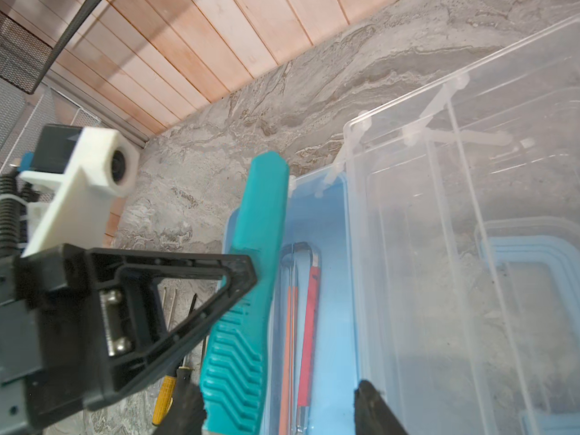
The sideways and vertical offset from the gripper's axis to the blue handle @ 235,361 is 0.018 m left and 0.037 m down.
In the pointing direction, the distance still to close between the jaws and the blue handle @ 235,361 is 0.046 m.
